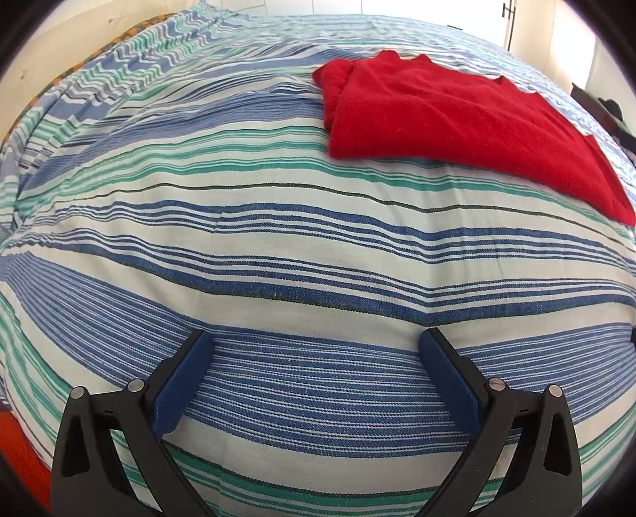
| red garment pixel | (x=449, y=131) |
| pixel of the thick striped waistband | thick striped waistband not found |
